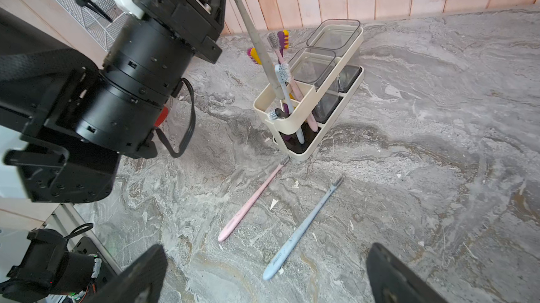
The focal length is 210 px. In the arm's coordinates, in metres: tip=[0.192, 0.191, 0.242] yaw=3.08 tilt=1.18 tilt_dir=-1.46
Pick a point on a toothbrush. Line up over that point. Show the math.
Toothbrush: pixel (289, 245)
Where the gripper would land: (340, 298)
Gap right in the image ≈ -0.061 m
Gap up in the image ≈ 0.060 m
Image right, in the arm's axes = (cos(yaw), sin(yaw)) = (cos(3.08), sin(3.08)) = (-0.998, 0.062)
Image up, in the arm's axes = (-sin(yaw), cos(yaw)) = (-0.062, -0.998)
Move = gap right * image right + gap up * image up = -0.061 * (-0.998, 0.062) + 0.060 * (-0.062, -0.998) = (0.057, -0.064) m
New position = tip + move = (0.192, 0.191) + (0.057, -0.064) = (0.249, 0.127) m
Distance to move = sqrt(0.057^2 + (-0.064)^2) = 0.086 m
Lined up before moving (within 0.02 m)? 0.086 >= 0.02, so no
